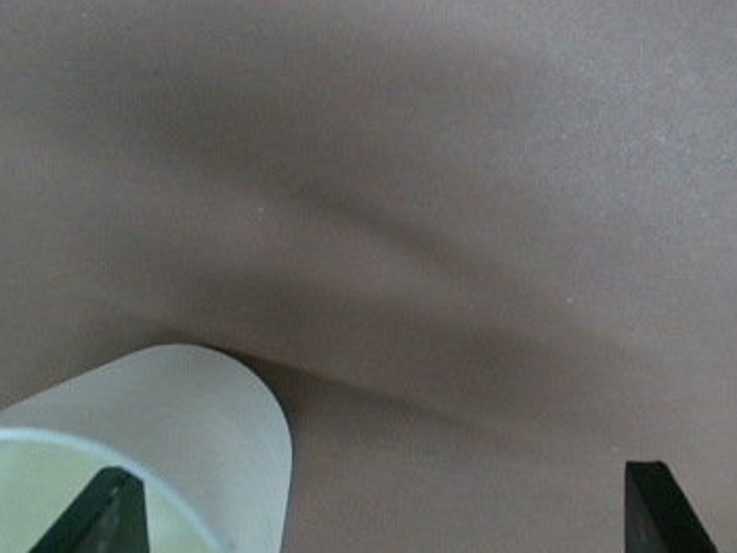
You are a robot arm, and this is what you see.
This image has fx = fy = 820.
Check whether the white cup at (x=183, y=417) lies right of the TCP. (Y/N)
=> N.
